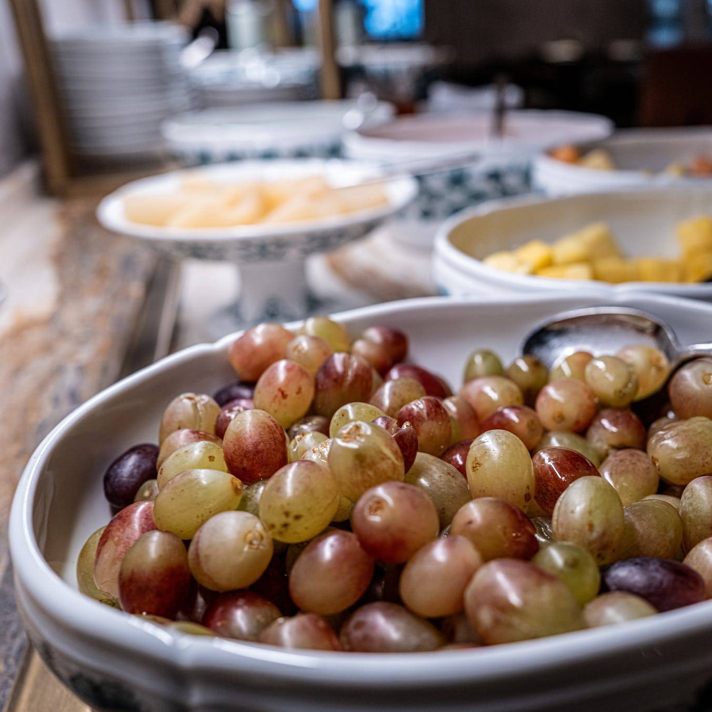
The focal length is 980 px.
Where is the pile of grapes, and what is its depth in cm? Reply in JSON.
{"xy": [463, 496], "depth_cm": 31.9}
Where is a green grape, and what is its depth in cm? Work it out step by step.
Location: (518, 603)
Opposite edges: (464, 594), (580, 613)
Apparent size = √((580 − 464)² + (613 − 594)²) = 118 px
Actual size ≈ 3.0 cm
Depth = focal length × actual size / apparent size = 980 × 3.0 / 118 = 24.9 cm
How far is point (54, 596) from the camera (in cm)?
25.1
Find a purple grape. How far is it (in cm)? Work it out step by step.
Location: (657, 582)
Opposite edges: (604, 572), (705, 591)
Apparent size = √((705 − 604)² + (591 − 572)²) = 103 px
Actual size ≈ 2.8 cm
Depth = focal length × actual size / apparent size = 980 × 2.8 / 103 = 26.6 cm
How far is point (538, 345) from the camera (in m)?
0.451
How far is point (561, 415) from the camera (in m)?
0.382
